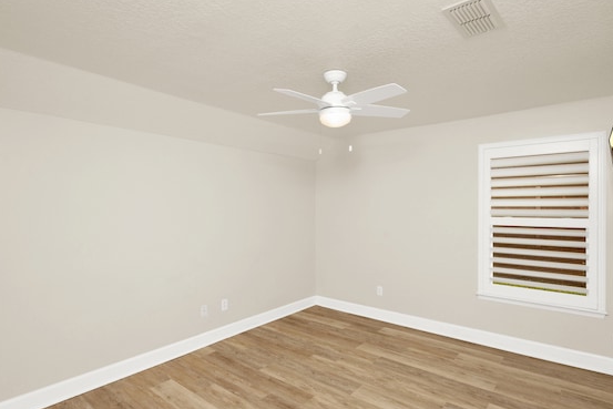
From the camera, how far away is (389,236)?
4921mm

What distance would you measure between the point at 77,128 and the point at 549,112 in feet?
14.2

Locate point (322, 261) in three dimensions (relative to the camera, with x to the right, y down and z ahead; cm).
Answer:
(23, 83, 566)

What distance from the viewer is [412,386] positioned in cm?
329

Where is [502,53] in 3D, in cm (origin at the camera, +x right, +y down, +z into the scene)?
(131, -100, 256)

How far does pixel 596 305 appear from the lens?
11.5ft

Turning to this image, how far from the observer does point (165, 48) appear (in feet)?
8.26

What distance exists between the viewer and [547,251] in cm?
381

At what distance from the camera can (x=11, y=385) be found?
9.54ft

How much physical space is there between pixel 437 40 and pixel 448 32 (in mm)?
100

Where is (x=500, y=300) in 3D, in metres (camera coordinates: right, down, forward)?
(2.05, 1.02, 4.06)

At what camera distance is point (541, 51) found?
8.28 feet

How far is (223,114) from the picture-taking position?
3.94 m

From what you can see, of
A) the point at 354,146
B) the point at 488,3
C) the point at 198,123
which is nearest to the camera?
the point at 488,3

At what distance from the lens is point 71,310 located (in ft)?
10.6

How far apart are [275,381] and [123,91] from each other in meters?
2.76

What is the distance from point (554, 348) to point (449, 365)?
106cm

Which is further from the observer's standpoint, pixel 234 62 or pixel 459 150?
pixel 459 150

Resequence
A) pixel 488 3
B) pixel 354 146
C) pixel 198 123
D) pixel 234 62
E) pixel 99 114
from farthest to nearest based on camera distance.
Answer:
pixel 354 146 > pixel 198 123 > pixel 99 114 > pixel 234 62 > pixel 488 3

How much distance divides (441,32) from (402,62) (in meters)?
0.43

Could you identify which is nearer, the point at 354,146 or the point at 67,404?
the point at 67,404

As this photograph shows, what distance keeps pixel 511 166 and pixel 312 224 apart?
8.97 feet
